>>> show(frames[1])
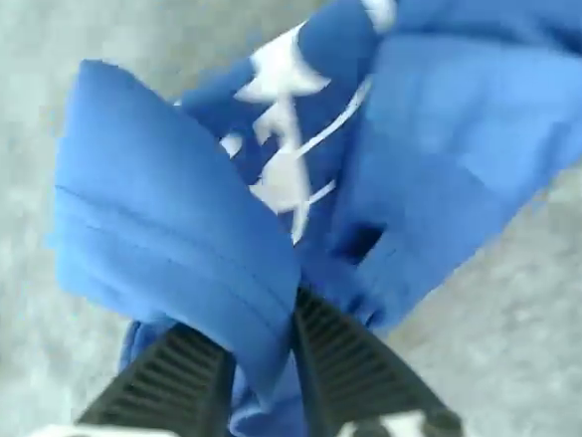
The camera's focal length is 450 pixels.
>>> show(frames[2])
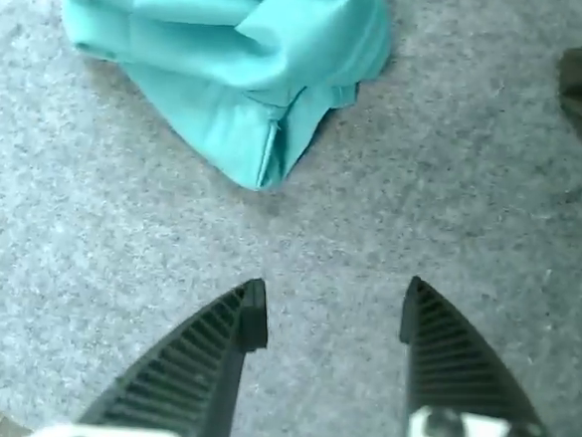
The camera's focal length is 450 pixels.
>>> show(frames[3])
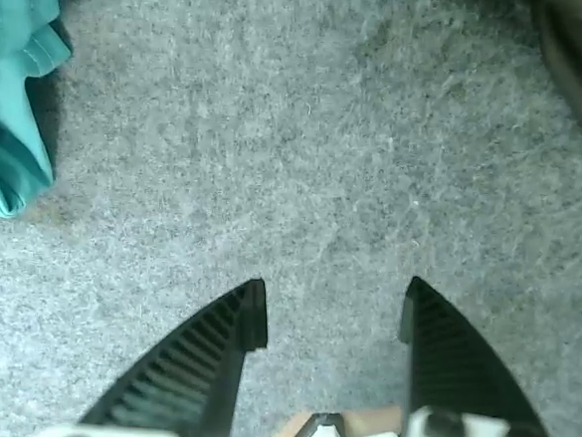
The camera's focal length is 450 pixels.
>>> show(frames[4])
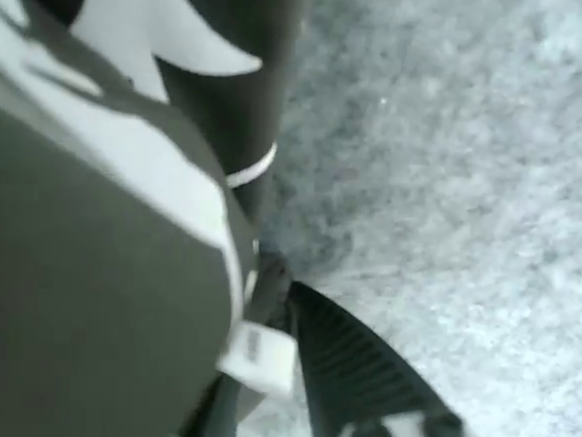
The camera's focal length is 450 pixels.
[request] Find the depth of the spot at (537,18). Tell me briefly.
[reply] Looks like 8.7 cm.
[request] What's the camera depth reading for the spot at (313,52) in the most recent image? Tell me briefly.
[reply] Maybe 8.9 cm.
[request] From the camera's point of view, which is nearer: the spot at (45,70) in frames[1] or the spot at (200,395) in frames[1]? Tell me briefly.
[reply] That would be the spot at (200,395) in frames[1].
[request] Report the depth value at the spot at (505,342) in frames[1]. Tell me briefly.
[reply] The depth is 21.9 cm.
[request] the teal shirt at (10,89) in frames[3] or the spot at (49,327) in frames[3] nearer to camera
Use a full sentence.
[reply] The teal shirt at (10,89) in frames[3] is nearer the lens.
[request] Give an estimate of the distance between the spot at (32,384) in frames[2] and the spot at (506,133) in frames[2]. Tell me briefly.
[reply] It's about 31.7 cm.
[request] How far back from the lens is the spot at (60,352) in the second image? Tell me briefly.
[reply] Roughly 27.6 cm from the viewpoint.
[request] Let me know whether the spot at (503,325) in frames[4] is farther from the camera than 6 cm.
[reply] yes
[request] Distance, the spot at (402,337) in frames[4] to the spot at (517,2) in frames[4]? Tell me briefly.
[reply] Looks like 9.4 cm.
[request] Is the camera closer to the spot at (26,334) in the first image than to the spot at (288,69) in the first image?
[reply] no
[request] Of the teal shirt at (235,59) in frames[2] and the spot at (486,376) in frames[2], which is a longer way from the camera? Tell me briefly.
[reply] the teal shirt at (235,59) in frames[2]
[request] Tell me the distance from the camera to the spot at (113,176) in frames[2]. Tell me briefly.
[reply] Around 26.3 cm.
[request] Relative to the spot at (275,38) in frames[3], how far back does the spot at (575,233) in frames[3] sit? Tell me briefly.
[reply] 3.0 cm.
